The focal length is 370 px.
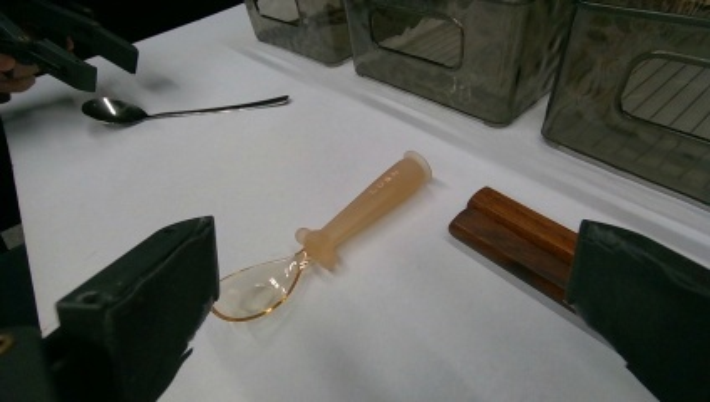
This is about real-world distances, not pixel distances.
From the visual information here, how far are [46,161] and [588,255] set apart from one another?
379mm

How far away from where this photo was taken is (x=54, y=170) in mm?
287

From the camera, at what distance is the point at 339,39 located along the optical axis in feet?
1.04

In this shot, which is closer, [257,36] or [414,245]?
[414,245]

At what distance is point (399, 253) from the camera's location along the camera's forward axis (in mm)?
175

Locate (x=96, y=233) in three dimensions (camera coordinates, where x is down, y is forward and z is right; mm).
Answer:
(20, 223, -160)

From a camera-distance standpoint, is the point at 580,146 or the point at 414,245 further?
the point at 580,146

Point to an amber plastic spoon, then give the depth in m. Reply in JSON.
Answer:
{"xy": [335, 237], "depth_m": 0.183}

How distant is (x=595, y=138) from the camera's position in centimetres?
18.8

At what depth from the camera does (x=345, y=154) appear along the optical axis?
0.24 metres

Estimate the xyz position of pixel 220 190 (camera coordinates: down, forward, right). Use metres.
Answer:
(-0.007, 0.233, -0.086)

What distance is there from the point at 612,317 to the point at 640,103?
0.14 m

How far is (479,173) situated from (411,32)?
11.0 cm

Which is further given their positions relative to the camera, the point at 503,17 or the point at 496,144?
the point at 496,144

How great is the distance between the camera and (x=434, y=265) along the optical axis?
16.7 cm

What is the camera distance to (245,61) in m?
0.38

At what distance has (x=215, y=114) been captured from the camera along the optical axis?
0.31 meters

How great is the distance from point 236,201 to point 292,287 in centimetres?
7.8
